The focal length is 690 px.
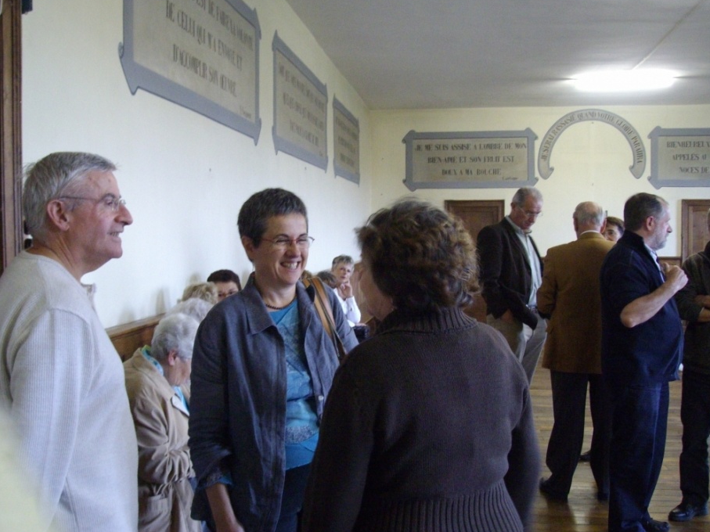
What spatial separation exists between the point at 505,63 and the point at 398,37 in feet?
5.68

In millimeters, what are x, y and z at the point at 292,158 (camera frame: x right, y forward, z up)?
(-514, 5642, 883)

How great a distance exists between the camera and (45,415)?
1.13m

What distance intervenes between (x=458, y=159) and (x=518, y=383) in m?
9.68

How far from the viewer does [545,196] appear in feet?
34.8

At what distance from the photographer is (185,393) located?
2.67m

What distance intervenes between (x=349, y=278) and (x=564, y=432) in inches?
115

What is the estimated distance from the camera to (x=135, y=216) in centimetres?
290

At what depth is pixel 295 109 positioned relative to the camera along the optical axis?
579cm

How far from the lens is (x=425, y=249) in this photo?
4.14 ft

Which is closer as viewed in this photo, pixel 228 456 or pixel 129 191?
pixel 228 456

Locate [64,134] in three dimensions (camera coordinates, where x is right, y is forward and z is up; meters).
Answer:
(-0.99, 2.34, 0.45)

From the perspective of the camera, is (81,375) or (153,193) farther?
(153,193)

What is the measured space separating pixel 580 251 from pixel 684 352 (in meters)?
0.74

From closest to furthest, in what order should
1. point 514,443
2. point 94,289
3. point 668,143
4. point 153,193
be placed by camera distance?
point 514,443 → point 94,289 → point 153,193 → point 668,143

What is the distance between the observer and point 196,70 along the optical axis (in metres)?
3.50

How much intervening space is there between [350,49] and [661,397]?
5.02 m

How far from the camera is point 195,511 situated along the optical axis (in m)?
1.75

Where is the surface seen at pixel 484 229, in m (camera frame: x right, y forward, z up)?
(0.91, 4.86, 0.26)

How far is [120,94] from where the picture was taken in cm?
273

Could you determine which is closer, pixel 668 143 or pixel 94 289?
pixel 94 289

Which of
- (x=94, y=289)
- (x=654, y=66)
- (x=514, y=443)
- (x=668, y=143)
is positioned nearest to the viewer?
(x=514, y=443)

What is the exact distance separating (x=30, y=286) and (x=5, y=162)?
0.94 meters
